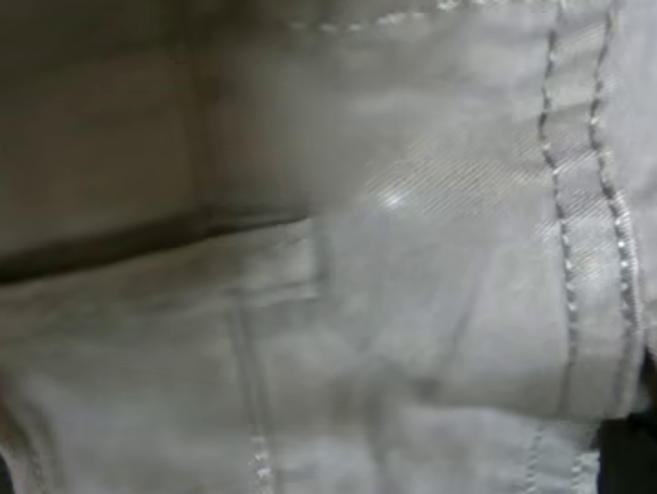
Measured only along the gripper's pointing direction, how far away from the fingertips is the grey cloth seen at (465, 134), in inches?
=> 0.5
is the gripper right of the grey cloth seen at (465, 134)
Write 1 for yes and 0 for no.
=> 0
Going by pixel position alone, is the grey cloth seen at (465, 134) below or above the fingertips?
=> above
